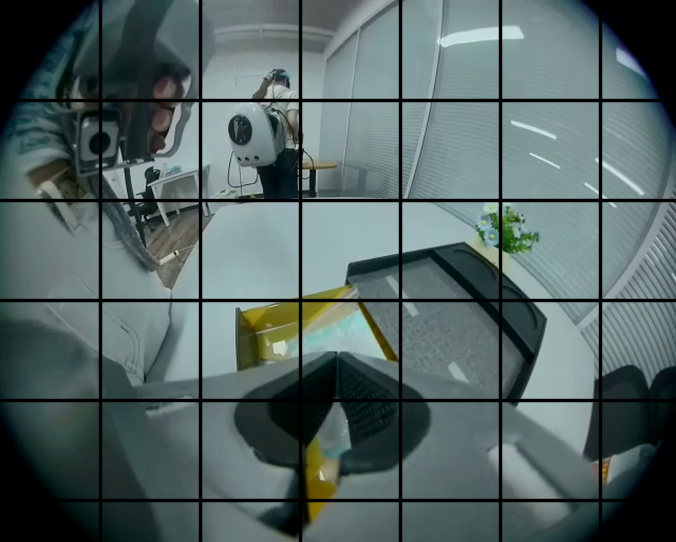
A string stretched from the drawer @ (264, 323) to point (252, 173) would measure 3042 millimeters.
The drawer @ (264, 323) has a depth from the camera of 169 millimeters.
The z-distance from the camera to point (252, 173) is 2254 millimeters.
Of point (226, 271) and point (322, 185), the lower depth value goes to point (226, 271).
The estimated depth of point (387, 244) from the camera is 359 millimeters.
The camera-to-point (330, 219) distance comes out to 429 millimeters.
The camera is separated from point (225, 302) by 203 millimeters.
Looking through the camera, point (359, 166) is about 1399 millimeters away.
